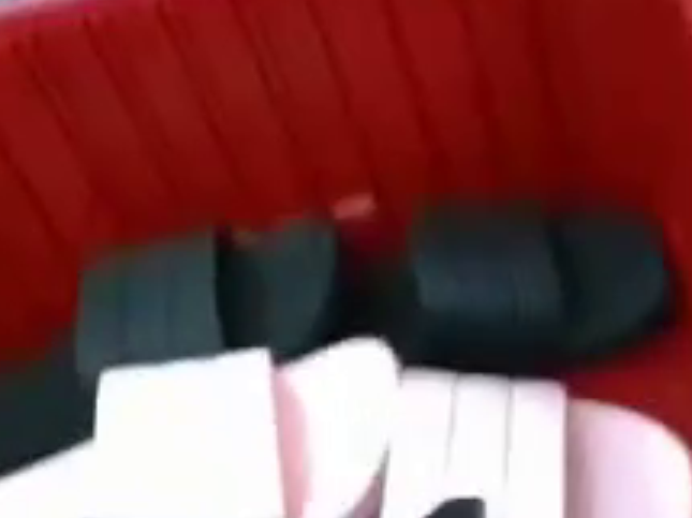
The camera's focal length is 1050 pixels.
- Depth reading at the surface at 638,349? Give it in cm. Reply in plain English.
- The surface at 638,349 sits 46.0cm from the camera.
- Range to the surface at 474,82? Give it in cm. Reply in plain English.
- The distance between the camera and the surface at 474,82 comes out to 47.8cm.
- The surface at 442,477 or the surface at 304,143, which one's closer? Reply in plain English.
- Of the two, the surface at 304,143 and the surface at 442,477, the one nearest the camera is the surface at 442,477.
